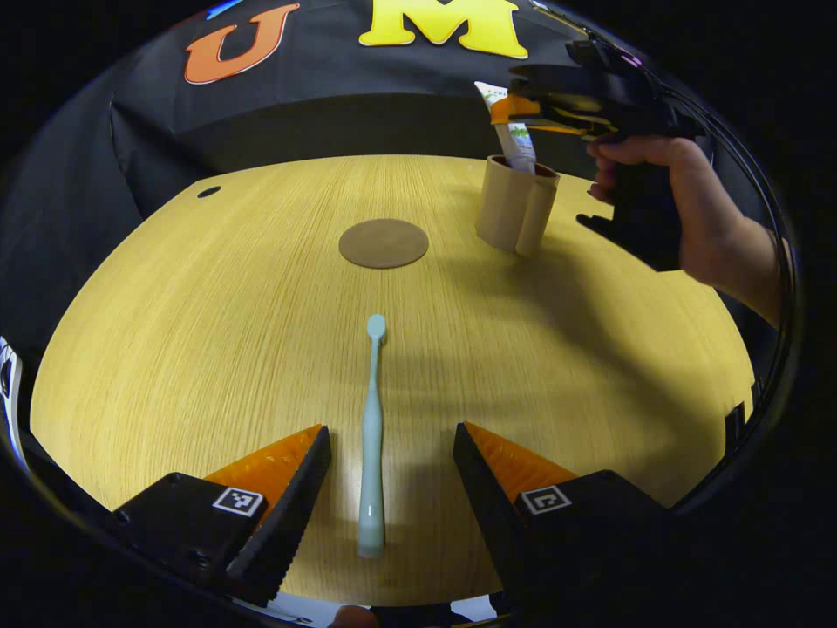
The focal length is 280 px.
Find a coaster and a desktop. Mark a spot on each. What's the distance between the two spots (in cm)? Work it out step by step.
Coaster: pixel (384, 242), depth ≈ 29.1 cm
Desktop: pixel (189, 349), depth ≈ 20.0 cm
Gap in the image plane ≈ 21.4 cm
Depth gap = 29.1 − 20.0 = 9.1 cm
Straight-line distance = √(gap in the image plane² + depth gap²) = √(21.4² + 9.1²) = 23.3 cm
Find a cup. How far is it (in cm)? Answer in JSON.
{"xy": [516, 205], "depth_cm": 24.1}
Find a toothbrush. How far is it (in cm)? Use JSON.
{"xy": [372, 436], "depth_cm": 15.5}
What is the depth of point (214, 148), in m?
0.42
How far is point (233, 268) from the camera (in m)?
0.27
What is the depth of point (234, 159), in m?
0.47
